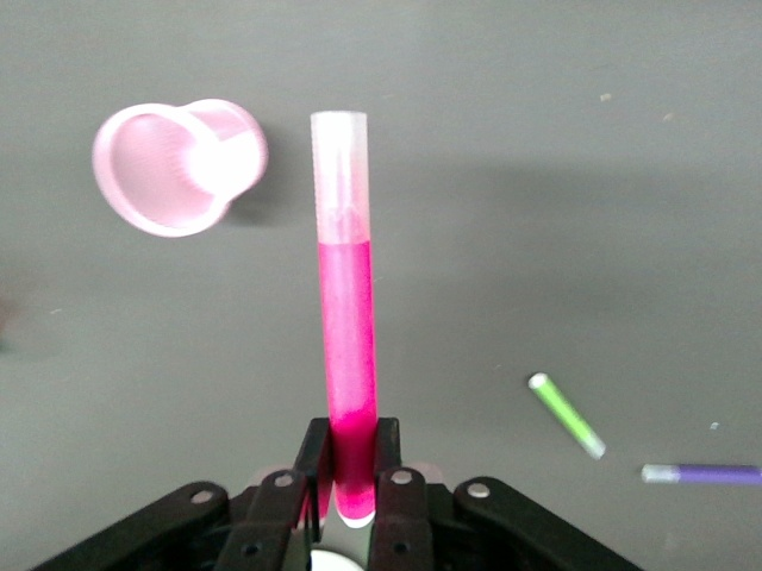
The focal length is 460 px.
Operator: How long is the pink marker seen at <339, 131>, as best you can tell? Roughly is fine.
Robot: About 5 inches.
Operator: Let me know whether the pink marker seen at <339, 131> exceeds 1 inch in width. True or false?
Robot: False.
